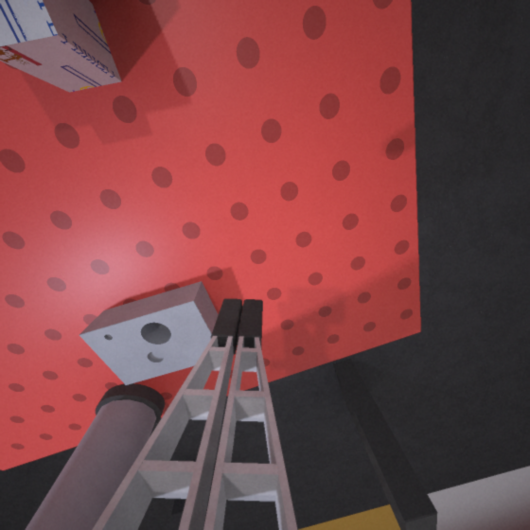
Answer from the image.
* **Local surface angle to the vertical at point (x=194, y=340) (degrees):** 90
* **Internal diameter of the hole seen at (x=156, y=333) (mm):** 30
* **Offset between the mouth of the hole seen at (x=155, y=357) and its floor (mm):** 4
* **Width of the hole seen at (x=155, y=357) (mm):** 17
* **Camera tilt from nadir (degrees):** 25
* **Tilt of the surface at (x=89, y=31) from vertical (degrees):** 0
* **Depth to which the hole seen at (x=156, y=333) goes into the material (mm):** 23
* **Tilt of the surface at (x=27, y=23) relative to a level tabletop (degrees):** 0
